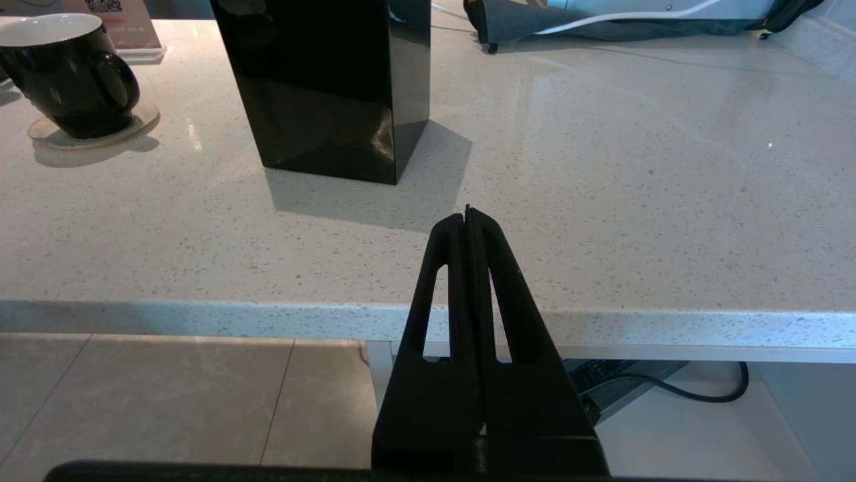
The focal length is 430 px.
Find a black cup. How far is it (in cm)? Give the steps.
Pixel: (67, 69)
Opposite edges: (28, 97), (113, 46)
Apparent size = √((113 − 28)² + (97 − 46)²) = 99 px
Real size ≈ 8.8 cm
Distance from the camera = focal length × real size / apparent size = 430 × 8.8 / 99 = 38.2 cm
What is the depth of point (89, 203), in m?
0.360
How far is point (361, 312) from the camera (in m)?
0.288
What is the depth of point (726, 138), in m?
0.437
